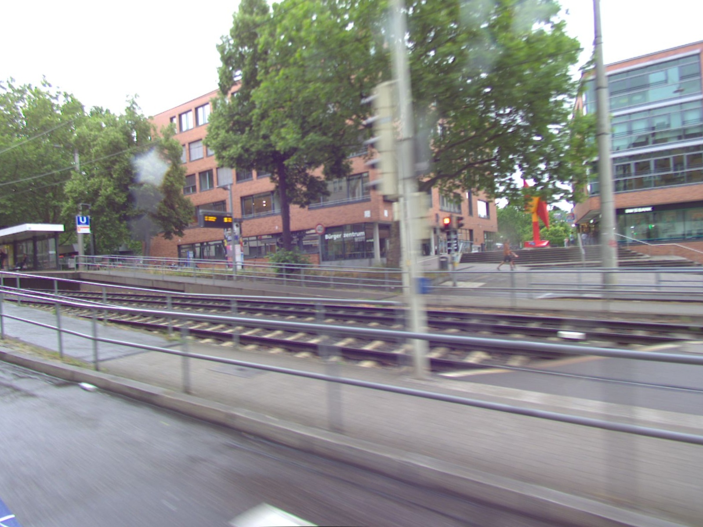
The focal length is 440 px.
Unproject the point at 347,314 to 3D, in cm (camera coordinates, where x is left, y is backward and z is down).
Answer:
(14, -1274, 144)

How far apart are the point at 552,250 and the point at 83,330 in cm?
3070

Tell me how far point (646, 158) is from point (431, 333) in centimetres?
3492

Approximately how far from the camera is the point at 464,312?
36.8ft

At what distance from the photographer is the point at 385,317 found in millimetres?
12139

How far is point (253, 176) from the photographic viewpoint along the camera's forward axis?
130 ft

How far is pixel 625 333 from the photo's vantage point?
9217mm

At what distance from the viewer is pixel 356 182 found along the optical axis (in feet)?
119

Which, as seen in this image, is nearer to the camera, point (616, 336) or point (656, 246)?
point (616, 336)

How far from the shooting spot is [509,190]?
22.3 m

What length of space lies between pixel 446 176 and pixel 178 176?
2254cm

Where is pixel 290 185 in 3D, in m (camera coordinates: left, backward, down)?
(3.70, -26.11, -4.56)

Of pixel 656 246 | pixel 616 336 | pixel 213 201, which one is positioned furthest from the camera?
pixel 213 201

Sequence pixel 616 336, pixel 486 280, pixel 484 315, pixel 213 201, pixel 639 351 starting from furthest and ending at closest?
pixel 213 201
pixel 486 280
pixel 484 315
pixel 616 336
pixel 639 351

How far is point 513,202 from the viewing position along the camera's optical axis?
23.5 metres

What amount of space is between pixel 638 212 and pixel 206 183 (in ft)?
129

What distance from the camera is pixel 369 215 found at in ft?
109

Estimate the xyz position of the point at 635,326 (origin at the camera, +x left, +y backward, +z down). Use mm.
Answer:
(-5695, -9338, 1228)

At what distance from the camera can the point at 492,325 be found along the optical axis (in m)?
10.5

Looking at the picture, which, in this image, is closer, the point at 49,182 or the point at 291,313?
the point at 291,313

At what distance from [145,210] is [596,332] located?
1219 inches

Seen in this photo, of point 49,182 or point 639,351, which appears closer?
point 639,351

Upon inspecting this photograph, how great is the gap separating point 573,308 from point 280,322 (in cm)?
720
